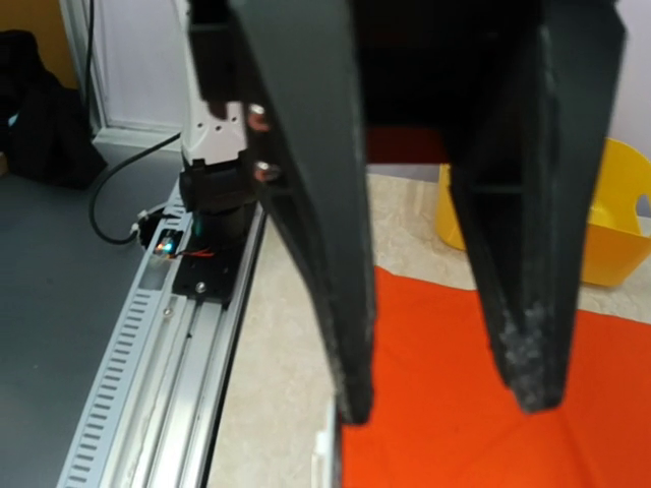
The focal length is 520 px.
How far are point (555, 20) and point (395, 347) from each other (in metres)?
0.500

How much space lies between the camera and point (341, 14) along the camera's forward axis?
3.31 inches

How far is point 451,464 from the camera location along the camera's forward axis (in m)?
0.474

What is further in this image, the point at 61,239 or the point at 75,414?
the point at 61,239

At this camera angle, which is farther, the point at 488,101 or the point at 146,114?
the point at 146,114

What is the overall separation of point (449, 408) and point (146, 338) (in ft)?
1.077

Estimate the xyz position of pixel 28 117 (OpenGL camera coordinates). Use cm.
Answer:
(-42.8, 18.7, -69.1)

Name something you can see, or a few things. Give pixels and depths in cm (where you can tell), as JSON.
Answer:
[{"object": "red T-shirt", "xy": [437, 408], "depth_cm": 51.5}, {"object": "yellow bin", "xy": [610, 225]}, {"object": "aluminium rail", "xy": [174, 356], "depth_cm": 52.8}]

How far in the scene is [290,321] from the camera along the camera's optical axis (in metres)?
0.575

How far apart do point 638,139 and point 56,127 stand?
88.1 cm

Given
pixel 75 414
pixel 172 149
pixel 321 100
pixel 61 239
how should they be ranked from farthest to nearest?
pixel 172 149 > pixel 61 239 > pixel 75 414 > pixel 321 100

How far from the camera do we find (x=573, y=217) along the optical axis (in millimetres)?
88

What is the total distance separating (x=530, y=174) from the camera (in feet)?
0.317

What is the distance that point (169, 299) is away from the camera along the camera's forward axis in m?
0.577

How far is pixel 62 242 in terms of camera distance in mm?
622

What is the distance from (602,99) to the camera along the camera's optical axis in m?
0.089

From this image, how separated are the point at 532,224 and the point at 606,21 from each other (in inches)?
1.70

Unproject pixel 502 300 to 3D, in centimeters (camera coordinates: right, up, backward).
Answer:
(4.0, -1.2, -11.1)
